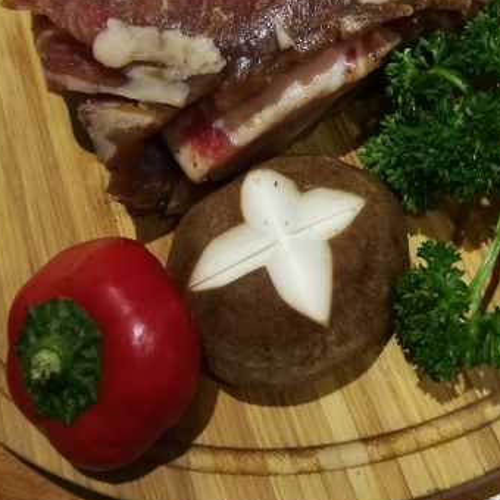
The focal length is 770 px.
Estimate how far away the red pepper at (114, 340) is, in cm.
16.6
